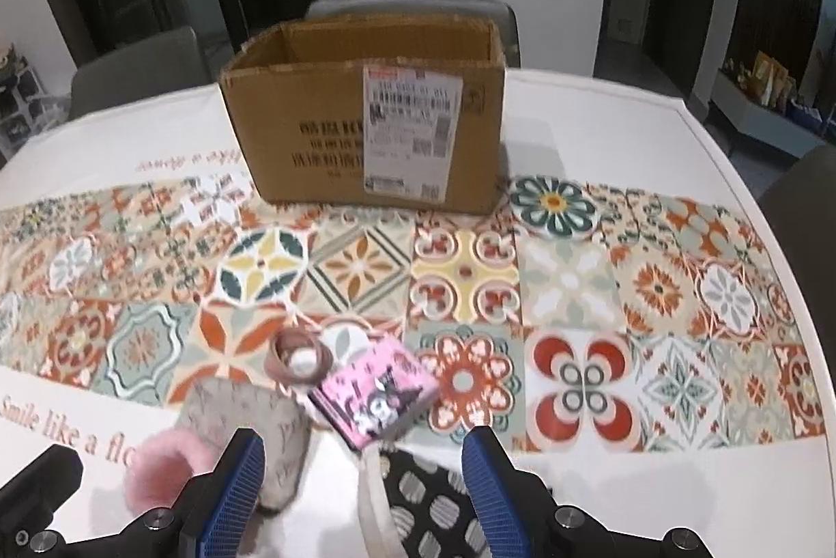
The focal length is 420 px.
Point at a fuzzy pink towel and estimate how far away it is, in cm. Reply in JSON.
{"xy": [171, 456], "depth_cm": 22.2}
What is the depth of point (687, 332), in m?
0.276
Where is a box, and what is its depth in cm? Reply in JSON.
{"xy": [418, 83], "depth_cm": 26.7}
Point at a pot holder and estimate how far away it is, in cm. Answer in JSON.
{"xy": [418, 518], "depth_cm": 19.8}
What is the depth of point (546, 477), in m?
0.239
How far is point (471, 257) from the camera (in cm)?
34.3
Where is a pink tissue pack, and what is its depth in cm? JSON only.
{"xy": [383, 388], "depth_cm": 25.9}
